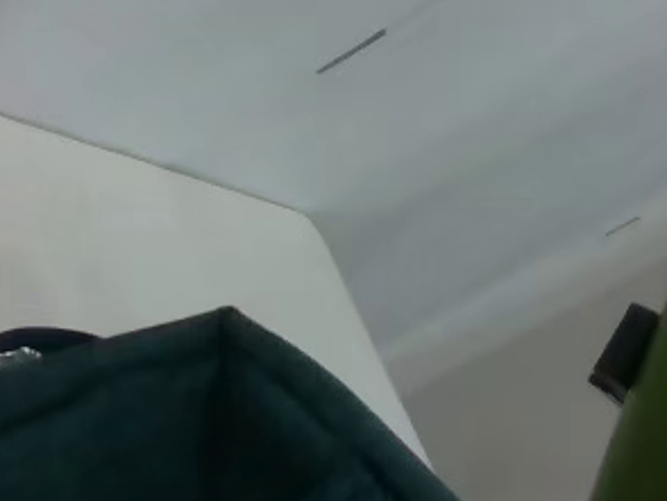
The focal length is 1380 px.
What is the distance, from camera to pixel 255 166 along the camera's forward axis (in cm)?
82.4

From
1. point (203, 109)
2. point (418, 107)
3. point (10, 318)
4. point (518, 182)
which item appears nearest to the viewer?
point (10, 318)

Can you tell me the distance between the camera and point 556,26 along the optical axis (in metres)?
0.793

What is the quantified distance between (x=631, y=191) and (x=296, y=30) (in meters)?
0.619

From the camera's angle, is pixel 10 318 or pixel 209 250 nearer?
pixel 10 318

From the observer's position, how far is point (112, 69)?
0.630 metres

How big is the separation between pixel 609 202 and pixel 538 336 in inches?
14.70

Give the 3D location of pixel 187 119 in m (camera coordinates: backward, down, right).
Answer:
(-0.717, -0.069, -0.076)

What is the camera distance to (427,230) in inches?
42.64

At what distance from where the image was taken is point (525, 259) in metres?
1.293

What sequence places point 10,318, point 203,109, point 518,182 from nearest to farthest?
1. point 10,318
2. point 203,109
3. point 518,182

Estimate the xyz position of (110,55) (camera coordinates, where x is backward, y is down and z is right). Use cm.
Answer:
(-61.7, -8.8, -10.0)

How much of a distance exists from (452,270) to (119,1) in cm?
69.4

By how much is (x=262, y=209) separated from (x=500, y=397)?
77.1cm

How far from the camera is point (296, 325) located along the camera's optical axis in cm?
83.8

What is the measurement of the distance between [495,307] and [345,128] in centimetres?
64.3

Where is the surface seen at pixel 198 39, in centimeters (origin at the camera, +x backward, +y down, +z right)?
(-63.8, -9.8, -6.3)

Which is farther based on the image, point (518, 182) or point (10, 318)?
point (518, 182)

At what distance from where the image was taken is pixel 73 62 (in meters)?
0.611

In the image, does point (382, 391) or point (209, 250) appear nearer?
point (209, 250)

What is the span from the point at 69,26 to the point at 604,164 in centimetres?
61.8

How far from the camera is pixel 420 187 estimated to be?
0.976 metres

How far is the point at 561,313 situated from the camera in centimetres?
156.3
